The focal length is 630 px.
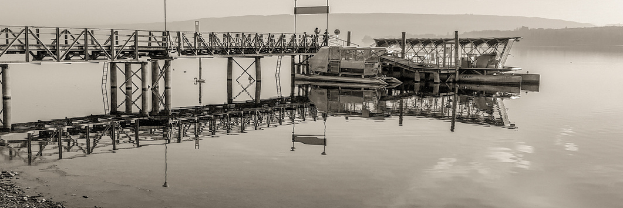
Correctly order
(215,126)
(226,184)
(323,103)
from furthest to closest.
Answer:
1. (323,103)
2. (215,126)
3. (226,184)

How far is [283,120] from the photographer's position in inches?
1210

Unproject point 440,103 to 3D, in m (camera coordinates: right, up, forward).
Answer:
(8.25, 0.06, 40.68)

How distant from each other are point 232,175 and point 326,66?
112 feet

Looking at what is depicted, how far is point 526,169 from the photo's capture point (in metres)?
19.7

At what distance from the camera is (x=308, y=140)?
24.5 metres

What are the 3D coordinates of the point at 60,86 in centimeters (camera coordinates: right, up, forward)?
(-1979, 141, 4836)

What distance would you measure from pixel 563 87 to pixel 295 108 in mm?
30403

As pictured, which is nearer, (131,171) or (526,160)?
(131,171)

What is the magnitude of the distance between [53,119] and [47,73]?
43.1m

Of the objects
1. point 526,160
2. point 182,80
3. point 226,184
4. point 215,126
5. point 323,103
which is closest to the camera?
point 226,184

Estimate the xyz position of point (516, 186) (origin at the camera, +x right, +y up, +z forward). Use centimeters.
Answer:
(551, -223, 1725)

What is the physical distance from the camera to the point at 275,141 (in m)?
23.8

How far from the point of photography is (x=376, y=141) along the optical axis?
24489 mm

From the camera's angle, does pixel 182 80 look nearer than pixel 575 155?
No

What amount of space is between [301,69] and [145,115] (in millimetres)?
46372

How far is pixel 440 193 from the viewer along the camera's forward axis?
638 inches

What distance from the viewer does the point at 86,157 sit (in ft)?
62.5

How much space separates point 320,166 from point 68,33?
18.9 m

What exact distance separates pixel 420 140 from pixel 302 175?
853cm

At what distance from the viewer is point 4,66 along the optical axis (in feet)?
90.5

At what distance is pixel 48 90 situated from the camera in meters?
44.2

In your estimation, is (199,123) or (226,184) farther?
(199,123)
